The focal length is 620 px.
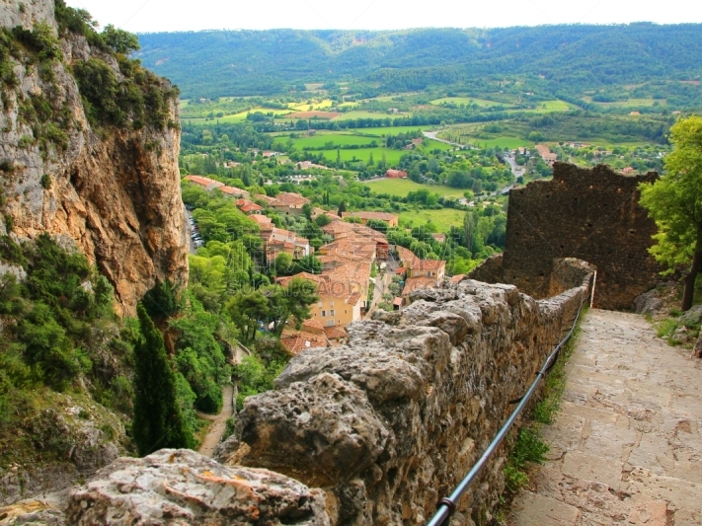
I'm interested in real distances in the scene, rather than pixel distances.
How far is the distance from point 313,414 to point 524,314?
10.6 ft

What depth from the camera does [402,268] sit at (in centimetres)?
6118

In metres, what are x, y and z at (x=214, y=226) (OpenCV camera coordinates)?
(-14.33, -3.84, 64.73)

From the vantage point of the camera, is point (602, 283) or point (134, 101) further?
point (134, 101)

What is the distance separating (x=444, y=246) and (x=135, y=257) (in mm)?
40890

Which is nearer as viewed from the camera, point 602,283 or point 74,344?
point 602,283

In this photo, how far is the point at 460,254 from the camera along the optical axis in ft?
205

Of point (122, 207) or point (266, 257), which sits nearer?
point (122, 207)

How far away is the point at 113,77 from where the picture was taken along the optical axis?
28.1 m

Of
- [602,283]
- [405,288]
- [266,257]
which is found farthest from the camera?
[266,257]

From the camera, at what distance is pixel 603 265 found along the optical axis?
15.4 metres

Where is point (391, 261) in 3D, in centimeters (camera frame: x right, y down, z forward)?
(425, -20, 6501)

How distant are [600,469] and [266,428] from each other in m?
3.22

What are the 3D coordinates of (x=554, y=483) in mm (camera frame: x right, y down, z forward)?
(1431, 1550, 4370)

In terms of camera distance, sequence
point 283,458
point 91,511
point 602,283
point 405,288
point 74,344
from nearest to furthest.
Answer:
point 91,511 → point 283,458 → point 602,283 → point 74,344 → point 405,288

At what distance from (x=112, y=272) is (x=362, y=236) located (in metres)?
38.9

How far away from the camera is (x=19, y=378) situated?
64.0ft

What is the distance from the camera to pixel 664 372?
8.01m

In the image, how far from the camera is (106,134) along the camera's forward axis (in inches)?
1110

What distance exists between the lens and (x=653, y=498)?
4223mm

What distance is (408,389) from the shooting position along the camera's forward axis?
272cm

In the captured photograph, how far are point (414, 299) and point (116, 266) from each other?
27.8 m

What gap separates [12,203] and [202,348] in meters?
13.7
